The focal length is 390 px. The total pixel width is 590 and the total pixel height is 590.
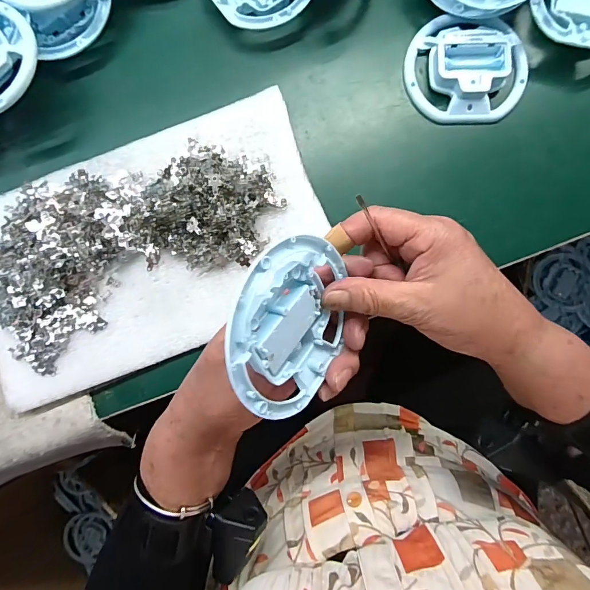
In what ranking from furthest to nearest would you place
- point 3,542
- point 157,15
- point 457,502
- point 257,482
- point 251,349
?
point 3,542, point 257,482, point 157,15, point 457,502, point 251,349

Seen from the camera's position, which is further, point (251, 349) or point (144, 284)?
point (144, 284)

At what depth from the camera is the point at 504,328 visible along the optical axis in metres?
0.23

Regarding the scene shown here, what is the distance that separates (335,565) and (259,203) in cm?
28.5

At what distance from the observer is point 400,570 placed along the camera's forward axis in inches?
10.24

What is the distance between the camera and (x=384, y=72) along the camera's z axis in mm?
352

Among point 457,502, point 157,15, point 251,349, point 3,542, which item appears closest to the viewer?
point 251,349

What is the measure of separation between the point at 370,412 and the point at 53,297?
34.7cm

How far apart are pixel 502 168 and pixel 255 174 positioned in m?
0.22

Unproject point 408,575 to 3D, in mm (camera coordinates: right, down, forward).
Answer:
(74, 184, 255)

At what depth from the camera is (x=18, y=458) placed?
1.120 ft

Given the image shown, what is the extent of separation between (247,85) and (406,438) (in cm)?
38.8

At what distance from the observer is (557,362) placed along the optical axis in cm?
23.4

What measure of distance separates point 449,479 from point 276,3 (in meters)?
0.45

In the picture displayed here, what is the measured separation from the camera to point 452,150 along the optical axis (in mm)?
348

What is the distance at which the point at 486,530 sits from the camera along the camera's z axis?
272 mm

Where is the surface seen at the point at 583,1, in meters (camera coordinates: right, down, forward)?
(0.251, -0.254, 0.338)

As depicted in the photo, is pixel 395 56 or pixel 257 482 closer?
pixel 395 56

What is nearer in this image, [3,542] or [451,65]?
[451,65]

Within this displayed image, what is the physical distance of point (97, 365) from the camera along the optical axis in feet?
1.10

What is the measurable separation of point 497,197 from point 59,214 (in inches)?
15.00

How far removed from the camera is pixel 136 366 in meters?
0.34

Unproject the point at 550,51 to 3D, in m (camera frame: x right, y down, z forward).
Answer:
(0.238, -0.227, 0.363)
